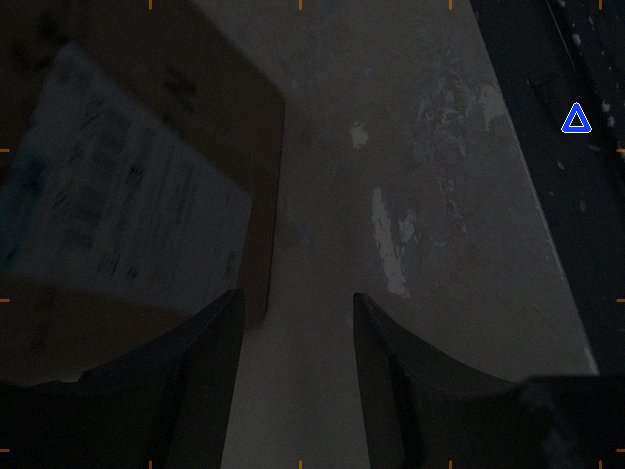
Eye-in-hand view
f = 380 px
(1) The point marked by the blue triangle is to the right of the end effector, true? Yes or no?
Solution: yes
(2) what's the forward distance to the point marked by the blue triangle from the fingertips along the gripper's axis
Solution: 10.2 centimetres
